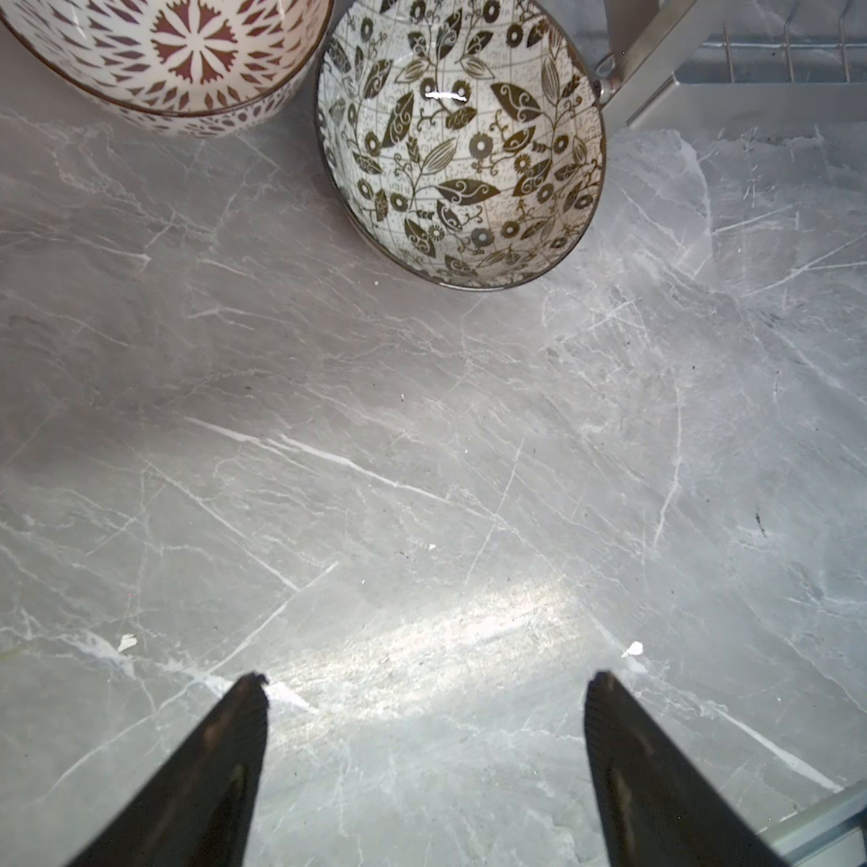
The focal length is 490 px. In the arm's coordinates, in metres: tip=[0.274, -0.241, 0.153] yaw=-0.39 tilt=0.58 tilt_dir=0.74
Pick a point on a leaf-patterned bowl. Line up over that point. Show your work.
Leaf-patterned bowl: at (456, 113)
Going straight down, the gripper lands at: (352, 558)
Gap right in the picture ~ 0.045 m
Gap up in the picture ~ 0.195 m
Picture right, in the arm's axes = (cos(yaw), sin(yaw)) = (cos(-0.39), sin(-0.39)) = (0.925, -0.380)
Picture up, in the arm's axes = (-sin(yaw), cos(yaw)) = (0.380, 0.925)
Move = gap right * picture right + gap up * picture up = 0.045 * (0.925, -0.380) + 0.195 * (0.380, 0.925) = (0.116, 0.163) m
Goal = tip + move = (0.274, -0.241) + (0.116, 0.163) = (0.390, -0.078) m
Distance to move = sqrt(0.116**2 + 0.163**2) = 0.200 m
Lined up to begin with (within 0.02 m)? 0.200 >= 0.02, so no
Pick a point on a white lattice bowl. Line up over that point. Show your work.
White lattice bowl: at (196, 67)
Going straight down, the gripper lands at: (352, 558)
Gap right in the picture ~ -0.067 m
Gap up in the picture ~ 0.197 m
Picture right, in the arm's axes = (cos(yaw), sin(yaw)) = (cos(-0.39), sin(-0.39)) = (0.925, -0.380)
Picture up, in the arm's axes = (-sin(yaw), cos(yaw)) = (0.380, 0.925)
Move = gap right * picture right + gap up * picture up = -0.067 * (0.925, -0.380) + 0.197 * (0.380, 0.925) = (0.013, 0.208) m
Goal = tip + move = (0.274, -0.241) + (0.013, 0.208) = (0.287, -0.033) m
Distance to move = sqrt(0.013**2 + 0.208**2) = 0.208 m
Lined up to begin with (within 0.02 m)? 0.208 >= 0.02, so no
